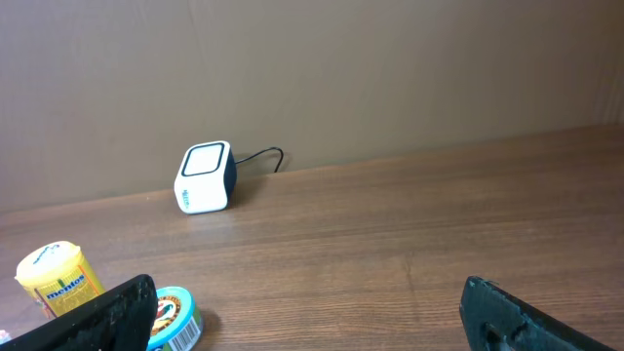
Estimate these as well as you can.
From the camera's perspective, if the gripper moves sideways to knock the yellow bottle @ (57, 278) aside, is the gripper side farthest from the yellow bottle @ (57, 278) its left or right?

Right.

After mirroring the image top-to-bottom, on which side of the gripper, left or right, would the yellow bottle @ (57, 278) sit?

Left.

